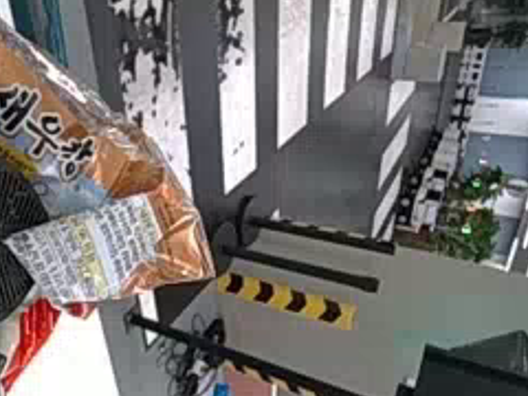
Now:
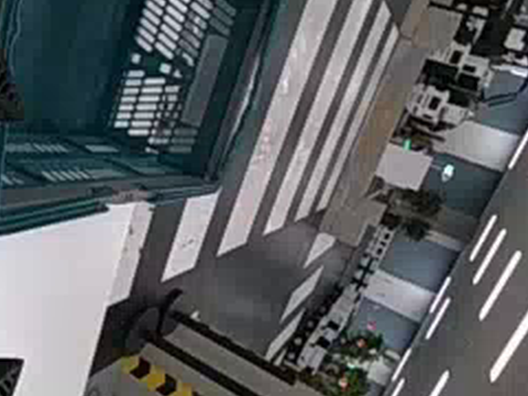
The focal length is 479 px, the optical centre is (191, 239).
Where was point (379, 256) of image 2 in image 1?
[476, 81]
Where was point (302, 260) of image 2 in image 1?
[382, 119]
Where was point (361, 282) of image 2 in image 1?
[462, 117]
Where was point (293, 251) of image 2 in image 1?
[368, 113]
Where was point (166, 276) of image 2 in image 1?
[228, 187]
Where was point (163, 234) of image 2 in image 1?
[207, 146]
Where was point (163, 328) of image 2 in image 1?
[245, 239]
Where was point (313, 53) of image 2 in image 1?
out of view
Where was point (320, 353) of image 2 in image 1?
[432, 206]
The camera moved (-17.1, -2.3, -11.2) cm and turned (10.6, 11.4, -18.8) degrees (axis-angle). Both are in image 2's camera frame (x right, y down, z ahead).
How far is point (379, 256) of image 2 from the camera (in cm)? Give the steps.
In image 1: (476, 81)
Lens distortion: small
Corrected for the turn = (476, 81) rotated by (-10.6, -11.4, 18.8) degrees = (372, 256)
Disparity in x = 372 - 379 = -7 px, too small to triangulate
Estimated depth: about 1369.7 cm
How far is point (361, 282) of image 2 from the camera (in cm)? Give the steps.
In image 1: (462, 117)
Lens distortion: small
Corrected for the turn = (462, 117) rotated by (-10.6, -11.4, 18.8) degrees = (354, 282)
Disparity in x = 354 - 361 = -7 px, too small to triangulate
Estimated depth: about 1384.0 cm
